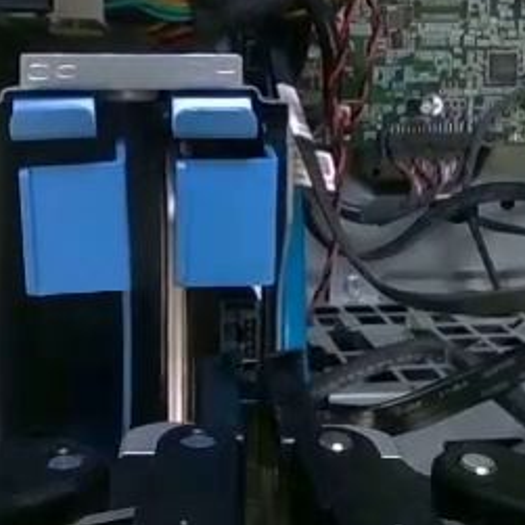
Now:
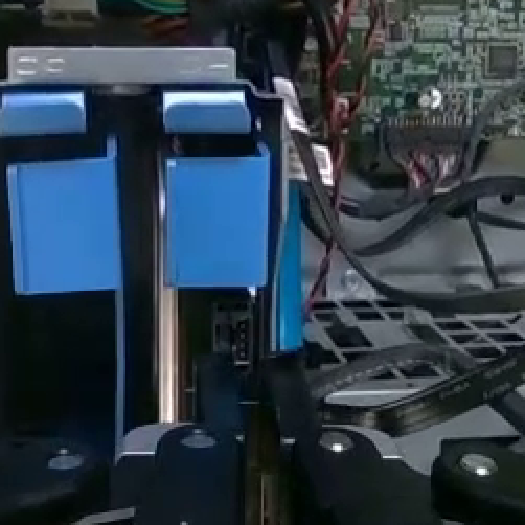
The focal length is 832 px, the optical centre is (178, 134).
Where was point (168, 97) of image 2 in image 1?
[177, 102]
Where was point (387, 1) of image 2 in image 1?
[389, 9]
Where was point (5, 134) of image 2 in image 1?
[17, 139]
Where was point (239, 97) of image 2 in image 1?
[245, 102]
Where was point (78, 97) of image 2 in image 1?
[88, 102]
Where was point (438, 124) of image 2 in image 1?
[439, 131]
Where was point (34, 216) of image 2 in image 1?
[45, 219]
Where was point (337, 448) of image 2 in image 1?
on the gripper
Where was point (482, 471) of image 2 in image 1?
on the gripper
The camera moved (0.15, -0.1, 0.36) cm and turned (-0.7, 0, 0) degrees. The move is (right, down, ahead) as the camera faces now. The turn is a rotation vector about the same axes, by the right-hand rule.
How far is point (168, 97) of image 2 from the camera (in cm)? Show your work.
Same point in image 1: (177, 102)
Lens distortion: small
Corrected for the turn = (177, 102) rotated by (0.7, 0, 0) degrees = (177, 92)
Shift in x = 177 - 168 = 9 px, too small to triangulate
Depth by eye ≈ 16.2 cm
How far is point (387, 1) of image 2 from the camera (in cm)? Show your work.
Same point in image 1: (389, 9)
Lens distortion: small
Corrected for the turn = (389, 9) rotated by (0.7, 0, 0) degrees = (389, -1)
Shift in x = 389 - 387 = 2 px, too small to triangulate
Depth by eye ≈ 30.0 cm
